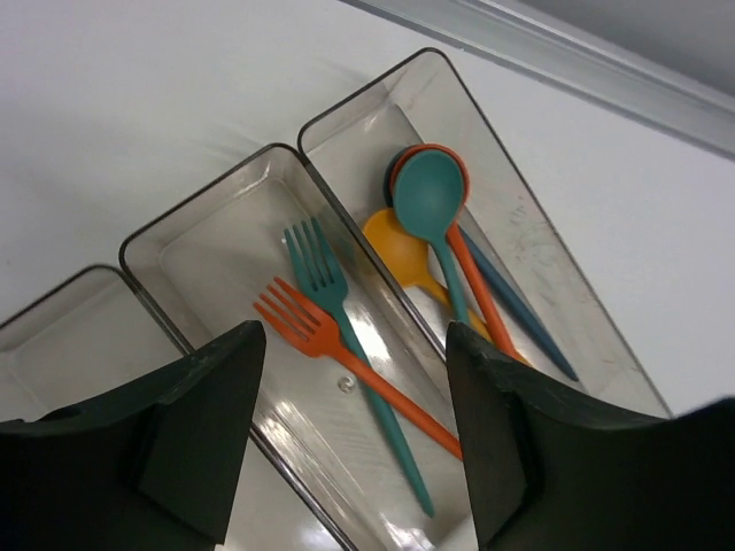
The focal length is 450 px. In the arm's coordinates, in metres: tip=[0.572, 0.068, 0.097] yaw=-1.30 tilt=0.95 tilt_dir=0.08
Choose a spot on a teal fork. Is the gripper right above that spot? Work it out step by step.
Teal fork: at (316, 263)
Where the gripper would land: (319, 320)
Offset right in the picture ~ -0.001 m
Offset up in the picture ~ 0.028 m
Picture right, in the arm's axes = (cos(yaw), sin(yaw)) = (cos(-1.30), sin(-1.30)) = (0.267, -0.964)
Picture up, in the arm's axes = (-sin(yaw), cos(yaw)) = (0.964, 0.267)
Move = offset right * picture right + offset up * picture up = -0.001 * (0.267, -0.964) + 0.028 * (0.964, 0.267) = (0.027, 0.008) m
Goal = tip + move = (0.572, 0.068) + (0.027, 0.008) = (0.599, 0.076) m
Length of the move = sqrt(0.027**2 + 0.008**2) = 0.028 m
Lined up (within 0.02 m)? 0.028 >= 0.02, so no
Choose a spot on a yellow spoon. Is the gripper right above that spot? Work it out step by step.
Yellow spoon: at (392, 241)
Where the gripper would land: (319, 320)
Offset right in the picture ~ 0.037 m
Offset up in the picture ~ 0.040 m
Picture right, in the arm's axes = (cos(yaw), sin(yaw)) = (cos(-1.30), sin(-1.30)) = (0.267, -0.964)
Picture up, in the arm's axes = (-sin(yaw), cos(yaw)) = (0.964, 0.267)
Move = offset right * picture right + offset up * picture up = 0.037 * (0.267, -0.964) + 0.040 * (0.964, 0.267) = (0.048, -0.025) m
Goal = tip + move = (0.572, 0.068) + (0.048, -0.025) = (0.620, 0.043) m
Length of the move = sqrt(0.048**2 + (-0.025)**2) = 0.054 m
Lined up (within 0.02 m)? 0.054 >= 0.02, so no
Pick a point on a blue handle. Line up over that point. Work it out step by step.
Blue handle: at (517, 316)
Where the gripper would land: (319, 320)
Offset right in the picture ~ 0.116 m
Offset up in the picture ~ 0.000 m
Picture right, in the arm's axes = (cos(yaw), sin(yaw)) = (cos(-1.30), sin(-1.30)) = (0.267, -0.964)
Picture up, in the arm's axes = (-sin(yaw), cos(yaw)) = (0.964, 0.267)
Move = offset right * picture right + offset up * picture up = 0.116 * (0.267, -0.964) + 0.000 * (0.964, 0.267) = (0.031, -0.112) m
Goal = tip + move = (0.572, 0.068) + (0.031, -0.112) = (0.603, -0.044) m
Length of the move = sqrt(0.031**2 + (-0.112)**2) = 0.116 m
Already lined up (within 0.02 m)? 0.116 >= 0.02, so no
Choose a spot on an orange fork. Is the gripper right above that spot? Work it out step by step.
Orange fork: at (396, 401)
Where the gripper would land: (319, 320)
Offset right in the picture ~ 0.042 m
Offset up in the picture ~ -0.045 m
Picture right, in the arm's axes = (cos(yaw), sin(yaw)) = (cos(-1.30), sin(-1.30)) = (0.267, -0.964)
Picture up, in the arm's axes = (-sin(yaw), cos(yaw)) = (0.964, 0.267)
Move = offset right * picture right + offset up * picture up = 0.042 * (0.267, -0.964) + (-0.045) * (0.964, 0.267) = (-0.032, -0.053) m
Goal = tip + move = (0.572, 0.068) + (-0.032, -0.053) = (0.540, 0.015) m
Length of the move = sqrt((-0.032)**2 + (-0.053)**2) = 0.062 m
Lined up (within 0.02 m)? 0.062 >= 0.02, so no
